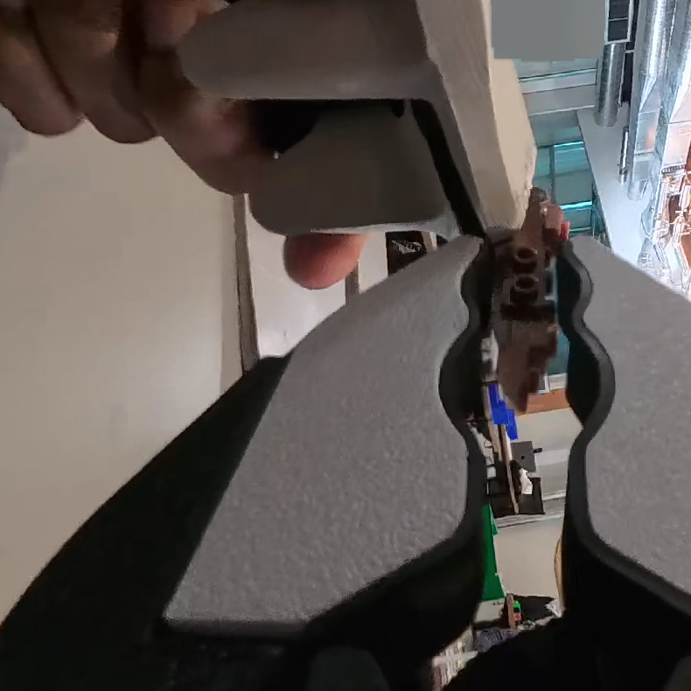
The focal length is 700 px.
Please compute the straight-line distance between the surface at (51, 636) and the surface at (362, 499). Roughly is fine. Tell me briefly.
Around 1 inch.
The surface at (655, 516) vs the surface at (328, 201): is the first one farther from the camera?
no
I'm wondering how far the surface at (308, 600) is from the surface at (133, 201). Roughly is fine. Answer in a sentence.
They're about 10 inches apart.
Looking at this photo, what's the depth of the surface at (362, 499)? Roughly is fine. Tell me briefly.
Looks like 3 inches.
